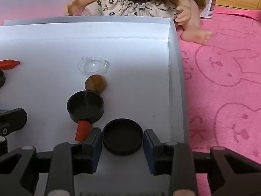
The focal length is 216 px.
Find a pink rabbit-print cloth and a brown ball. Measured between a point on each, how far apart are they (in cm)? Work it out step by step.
Pink rabbit-print cloth: pixel (254, 83), depth ≈ 22.1 cm
Brown ball: pixel (96, 83), depth ≈ 20.8 cm
Gap in the image plane ≈ 18.3 cm
Depth gap = 22.1 - 20.8 = 1.3 cm
Straight-line distance = √(gap in the image plane² + depth gap²) = √(18.3² + 1.3²) = 18.3 cm
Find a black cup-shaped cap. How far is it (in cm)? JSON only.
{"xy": [85, 106], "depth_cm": 19.4}
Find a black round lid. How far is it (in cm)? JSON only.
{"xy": [122, 136], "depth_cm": 17.3}
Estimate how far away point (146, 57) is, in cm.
25.2
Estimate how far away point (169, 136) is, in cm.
17.5
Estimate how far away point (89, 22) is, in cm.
27.5
